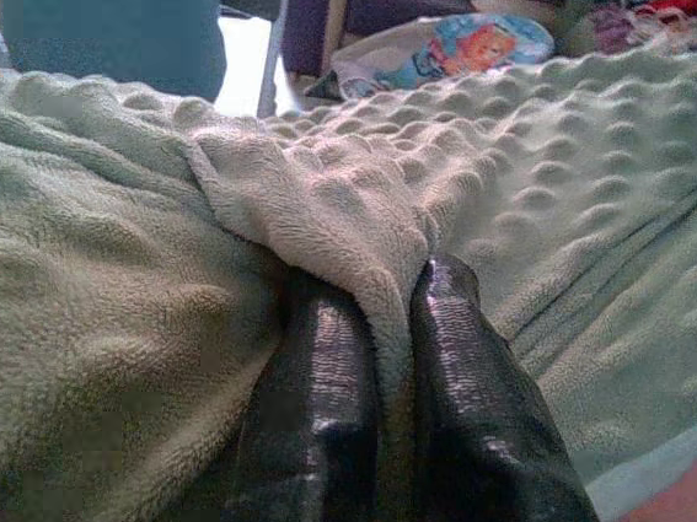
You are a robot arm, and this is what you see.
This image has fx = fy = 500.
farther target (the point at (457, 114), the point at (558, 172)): The point at (457, 114).
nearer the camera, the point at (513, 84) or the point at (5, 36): The point at (513, 84).
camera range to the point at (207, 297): 0.08 m.
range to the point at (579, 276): 0.11 m.
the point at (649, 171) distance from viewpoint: 0.14 m.
